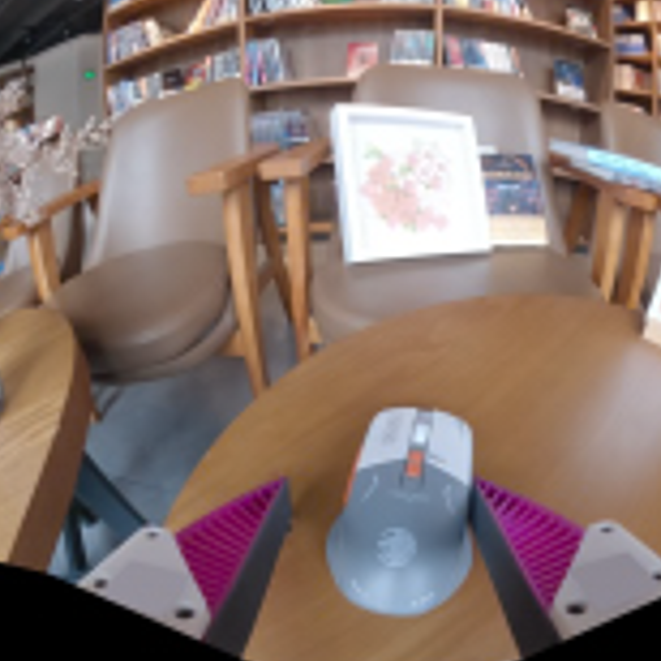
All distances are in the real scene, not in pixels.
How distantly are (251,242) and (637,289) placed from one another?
768mm

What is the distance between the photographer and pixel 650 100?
167.0 cm

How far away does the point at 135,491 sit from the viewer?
779mm

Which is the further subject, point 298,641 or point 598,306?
point 598,306

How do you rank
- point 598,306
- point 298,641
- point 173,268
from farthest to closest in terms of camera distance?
1. point 173,268
2. point 598,306
3. point 298,641

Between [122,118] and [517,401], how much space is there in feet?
3.692

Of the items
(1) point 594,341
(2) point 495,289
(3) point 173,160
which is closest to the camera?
(1) point 594,341

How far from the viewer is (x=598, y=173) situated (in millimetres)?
469

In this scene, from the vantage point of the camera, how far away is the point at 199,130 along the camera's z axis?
79.2 centimetres

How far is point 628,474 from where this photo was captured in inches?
6.87

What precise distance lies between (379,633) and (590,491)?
15.1cm

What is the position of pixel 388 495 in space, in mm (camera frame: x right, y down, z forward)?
(21, 63, 132)

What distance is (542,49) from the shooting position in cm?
127.4

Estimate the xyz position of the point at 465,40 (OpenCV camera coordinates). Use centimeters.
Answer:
(52.5, -127.2, 117.8)

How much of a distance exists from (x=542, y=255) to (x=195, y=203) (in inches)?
31.09

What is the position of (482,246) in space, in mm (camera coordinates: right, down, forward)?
(284, -161, 658)

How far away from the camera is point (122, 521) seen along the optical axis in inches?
17.22

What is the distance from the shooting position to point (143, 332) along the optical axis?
537 millimetres

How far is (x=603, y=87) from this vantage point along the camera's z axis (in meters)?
1.174

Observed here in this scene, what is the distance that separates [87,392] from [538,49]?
2208mm

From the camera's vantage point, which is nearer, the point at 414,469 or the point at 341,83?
the point at 414,469

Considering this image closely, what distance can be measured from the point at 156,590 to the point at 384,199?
651 millimetres

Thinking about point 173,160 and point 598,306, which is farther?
point 173,160
